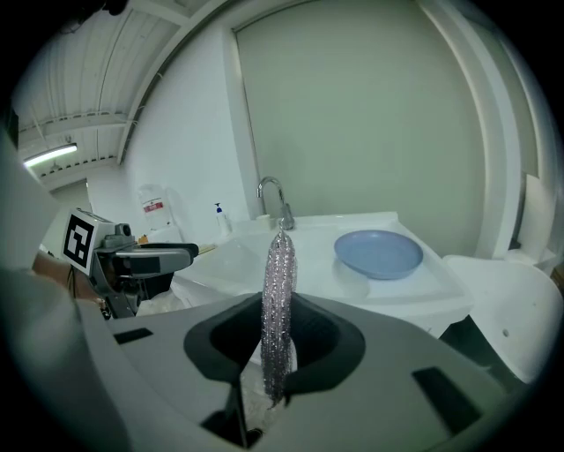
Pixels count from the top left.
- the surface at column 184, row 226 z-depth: 45.7 in
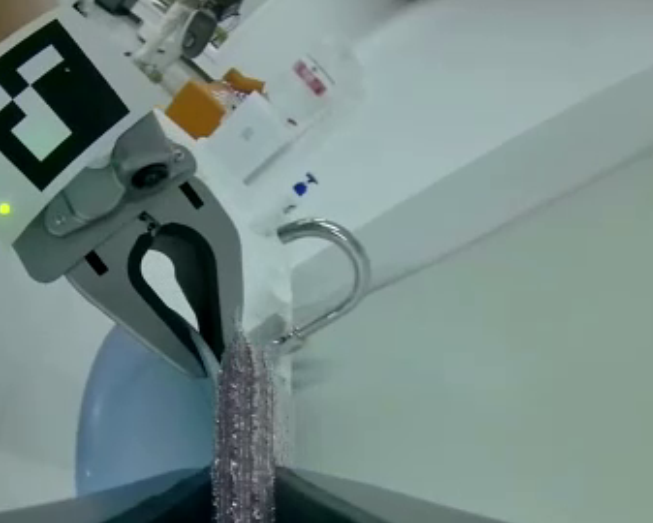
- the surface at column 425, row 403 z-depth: 18.1 in
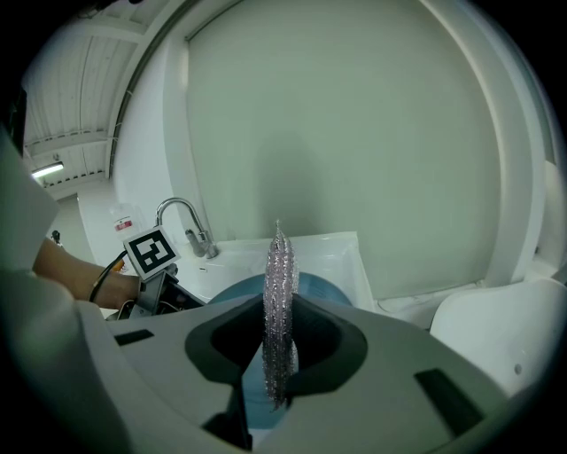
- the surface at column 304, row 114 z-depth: 15.4 in
